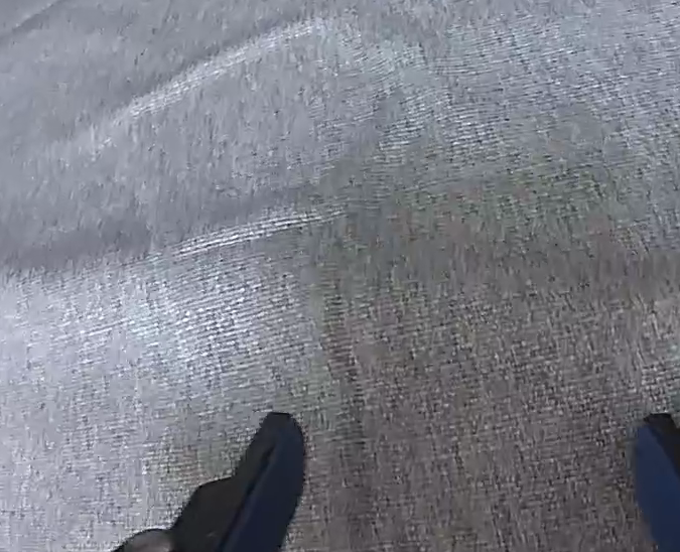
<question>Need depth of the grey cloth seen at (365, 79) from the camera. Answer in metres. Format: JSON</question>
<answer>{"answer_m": 0.172}</answer>
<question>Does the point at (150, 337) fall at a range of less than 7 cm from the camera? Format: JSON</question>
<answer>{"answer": false}</answer>
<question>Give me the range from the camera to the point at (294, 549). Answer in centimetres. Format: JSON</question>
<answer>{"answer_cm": 13.1}</answer>
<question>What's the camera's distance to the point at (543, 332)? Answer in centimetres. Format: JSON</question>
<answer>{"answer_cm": 12.8}</answer>
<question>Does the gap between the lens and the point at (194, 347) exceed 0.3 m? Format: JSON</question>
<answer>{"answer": false}</answer>
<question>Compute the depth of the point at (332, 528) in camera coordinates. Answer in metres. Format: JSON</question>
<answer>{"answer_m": 0.130}</answer>
